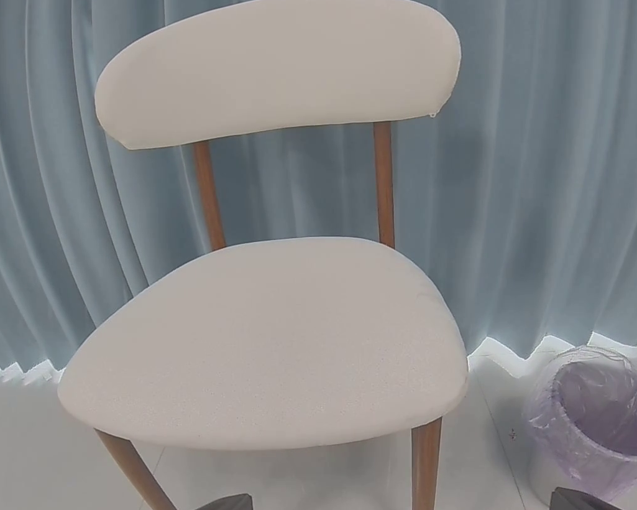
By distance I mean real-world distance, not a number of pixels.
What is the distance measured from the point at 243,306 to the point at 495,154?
0.605 m

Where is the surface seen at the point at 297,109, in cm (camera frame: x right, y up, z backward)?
(-3.5, 20.5, -46.2)

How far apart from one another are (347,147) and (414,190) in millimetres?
174

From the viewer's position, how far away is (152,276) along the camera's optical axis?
770mm

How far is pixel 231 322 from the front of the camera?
353 millimetres

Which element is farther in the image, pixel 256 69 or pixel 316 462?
pixel 316 462

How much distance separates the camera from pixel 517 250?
2.449 ft

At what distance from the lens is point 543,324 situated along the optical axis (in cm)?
75.0

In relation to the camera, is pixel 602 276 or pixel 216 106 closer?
pixel 216 106

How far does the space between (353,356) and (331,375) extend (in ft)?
0.102

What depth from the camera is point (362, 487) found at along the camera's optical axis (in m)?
0.567

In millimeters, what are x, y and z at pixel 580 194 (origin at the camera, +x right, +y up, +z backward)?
(595, 178, -612)

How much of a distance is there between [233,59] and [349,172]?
1.124ft

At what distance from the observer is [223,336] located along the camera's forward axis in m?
0.331

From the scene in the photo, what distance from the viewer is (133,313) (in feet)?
1.287

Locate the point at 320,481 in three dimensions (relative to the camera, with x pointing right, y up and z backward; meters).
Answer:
(-0.015, -0.490, -0.599)

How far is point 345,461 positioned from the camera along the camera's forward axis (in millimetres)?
635

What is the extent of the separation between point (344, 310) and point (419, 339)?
91 mm

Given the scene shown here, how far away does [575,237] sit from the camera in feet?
2.098

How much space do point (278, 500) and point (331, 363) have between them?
20.88 inches
